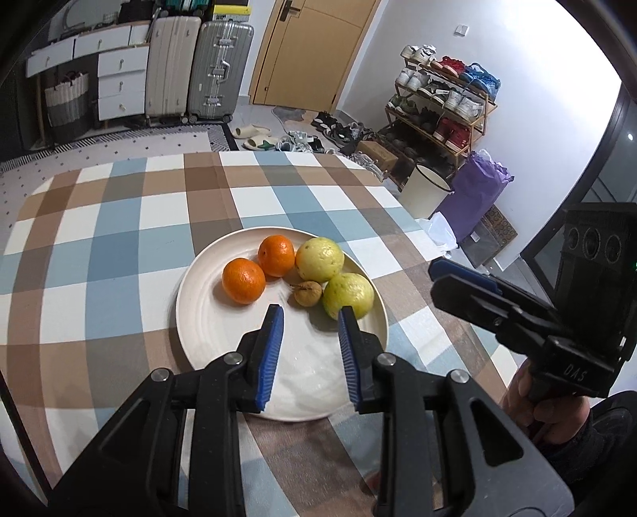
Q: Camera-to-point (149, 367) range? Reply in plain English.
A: Point (149, 367) sits 19.2 centimetres from the camera.
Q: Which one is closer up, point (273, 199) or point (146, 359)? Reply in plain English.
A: In the comparison between point (273, 199) and point (146, 359), the closer to the camera is point (146, 359).
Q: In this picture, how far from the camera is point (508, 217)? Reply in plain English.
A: Point (508, 217) lies at roughly 144.0 centimetres from the camera.
